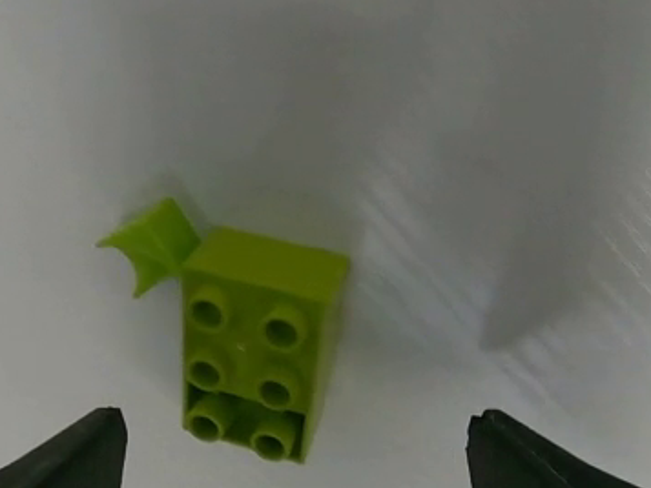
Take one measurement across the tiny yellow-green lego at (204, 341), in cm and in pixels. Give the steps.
Real span: about 4.4 cm
Opposite edges: (183, 409), (240, 232)
Span in pixels = sqrt((240 - 183)^2 + (409 - 232)^2) = 186 px
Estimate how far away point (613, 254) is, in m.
0.139
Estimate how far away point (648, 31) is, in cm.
11.7
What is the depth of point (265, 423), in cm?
16.3
